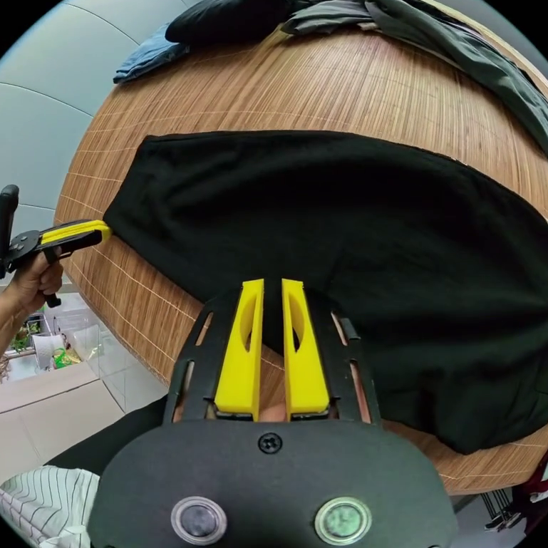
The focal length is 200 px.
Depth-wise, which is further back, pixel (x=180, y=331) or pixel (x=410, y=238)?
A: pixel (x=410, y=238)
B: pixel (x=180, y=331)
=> B: pixel (x=180, y=331)
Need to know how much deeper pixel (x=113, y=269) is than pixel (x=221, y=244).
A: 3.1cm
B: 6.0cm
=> B: 6.0cm
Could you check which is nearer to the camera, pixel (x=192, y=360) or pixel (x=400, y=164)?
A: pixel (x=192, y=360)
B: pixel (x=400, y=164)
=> A: pixel (x=192, y=360)
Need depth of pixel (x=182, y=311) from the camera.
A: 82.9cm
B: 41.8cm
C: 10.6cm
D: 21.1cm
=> D: 21.1cm
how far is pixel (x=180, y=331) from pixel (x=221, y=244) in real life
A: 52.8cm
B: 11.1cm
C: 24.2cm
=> B: 11.1cm
